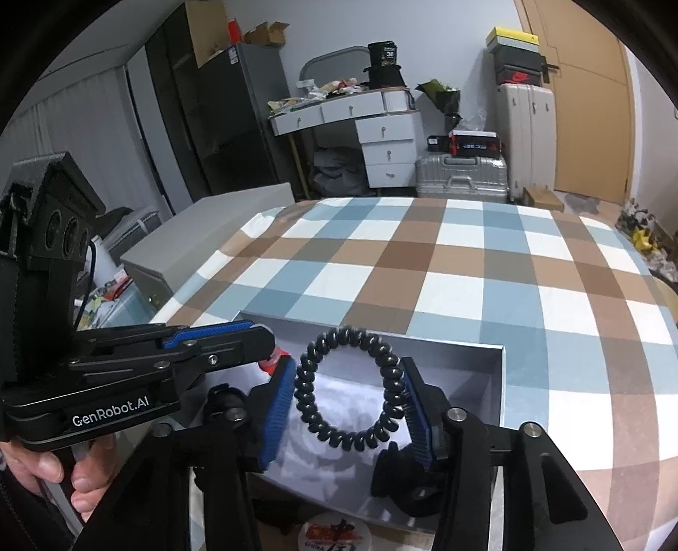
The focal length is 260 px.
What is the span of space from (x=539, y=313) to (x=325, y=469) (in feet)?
0.737

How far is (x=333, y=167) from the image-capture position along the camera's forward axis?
5.899 ft

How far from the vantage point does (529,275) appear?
0.237m

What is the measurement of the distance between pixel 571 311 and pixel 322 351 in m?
0.243

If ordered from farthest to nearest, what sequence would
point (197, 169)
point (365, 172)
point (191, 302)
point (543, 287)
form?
point (197, 169)
point (365, 172)
point (191, 302)
point (543, 287)

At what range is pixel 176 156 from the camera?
2.179 m

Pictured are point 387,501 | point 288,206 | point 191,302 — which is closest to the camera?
point 387,501

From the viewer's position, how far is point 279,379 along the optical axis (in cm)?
9.5

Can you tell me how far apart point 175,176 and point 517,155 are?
3045 mm

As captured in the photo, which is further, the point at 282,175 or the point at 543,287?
the point at 282,175

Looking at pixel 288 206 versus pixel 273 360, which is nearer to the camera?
pixel 273 360

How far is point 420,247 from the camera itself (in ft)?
1.069

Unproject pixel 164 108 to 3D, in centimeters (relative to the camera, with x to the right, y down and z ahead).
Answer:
(-175.8, -172.2, 183.0)

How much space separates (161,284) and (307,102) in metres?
1.538

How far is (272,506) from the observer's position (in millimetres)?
113

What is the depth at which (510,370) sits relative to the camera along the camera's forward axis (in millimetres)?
161

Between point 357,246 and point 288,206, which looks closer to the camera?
point 357,246

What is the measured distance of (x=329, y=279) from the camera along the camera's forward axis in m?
0.312

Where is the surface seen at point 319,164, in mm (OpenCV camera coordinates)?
(-143, -808, 1802)

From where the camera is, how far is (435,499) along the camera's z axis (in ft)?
0.299

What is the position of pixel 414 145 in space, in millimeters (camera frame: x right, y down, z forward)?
(425, -758, 1358)

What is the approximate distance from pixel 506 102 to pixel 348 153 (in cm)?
114.9

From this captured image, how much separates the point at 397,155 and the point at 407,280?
4.580 feet
